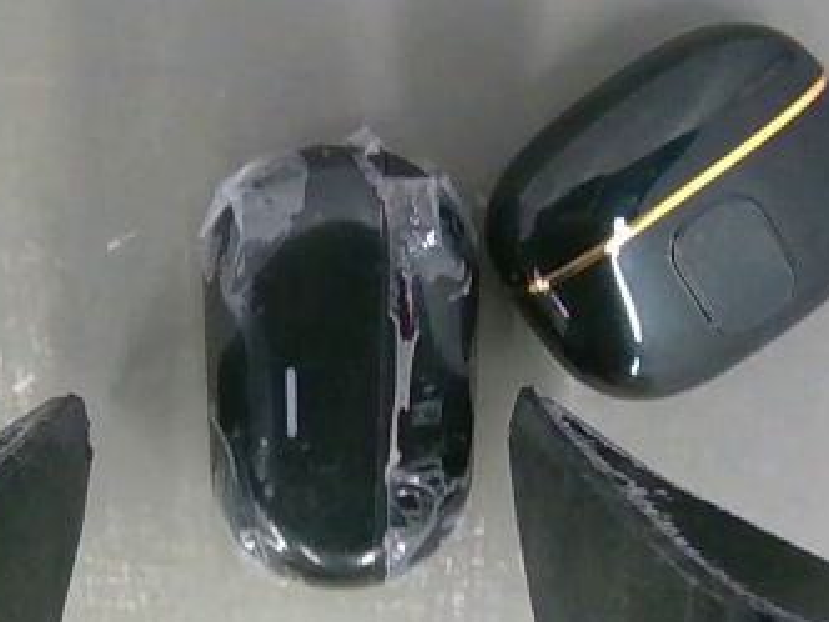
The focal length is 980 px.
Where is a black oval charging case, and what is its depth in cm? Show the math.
Location: (705, 196)
Opposite edges: (603, 86), (772, 339)
Size in pixels = √((772 - 603)² + (339 - 86)²) = 304 px
Real size ≈ 4.3 cm
Depth = focal length × real size / size in pixels = 980 × 4.3 / 304 = 13.9 cm
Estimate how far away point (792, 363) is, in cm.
16.2
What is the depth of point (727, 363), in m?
0.14
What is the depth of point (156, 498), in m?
0.16
